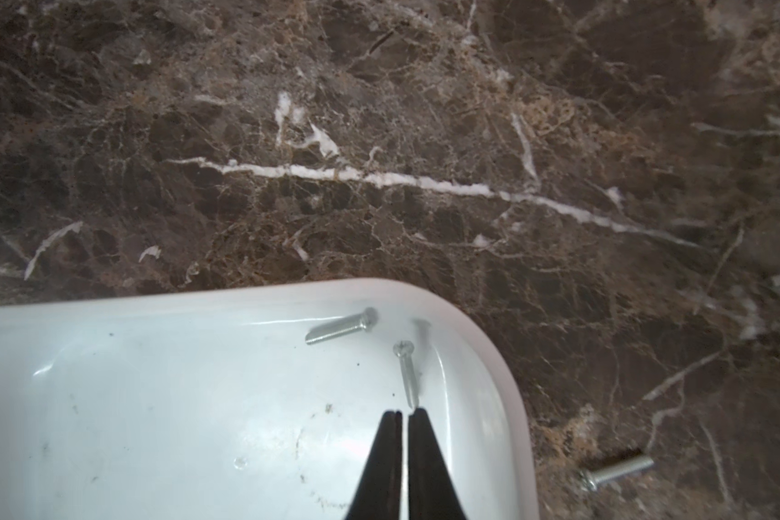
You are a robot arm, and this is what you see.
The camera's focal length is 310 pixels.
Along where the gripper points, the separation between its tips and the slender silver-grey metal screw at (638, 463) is 3 cm.
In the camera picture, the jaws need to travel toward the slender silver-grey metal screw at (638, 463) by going down.
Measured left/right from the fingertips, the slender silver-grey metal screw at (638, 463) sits 11 cm to the right.
